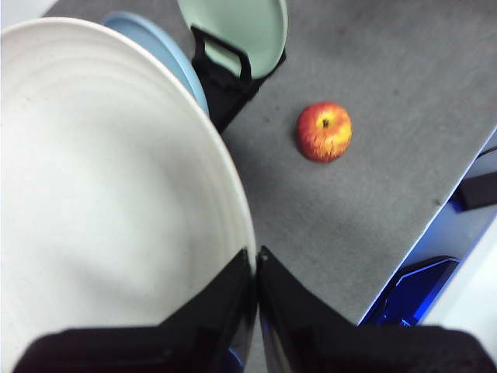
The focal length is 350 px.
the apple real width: 6.9 centimeters
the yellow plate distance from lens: 18.2 centimeters
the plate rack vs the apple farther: The plate rack
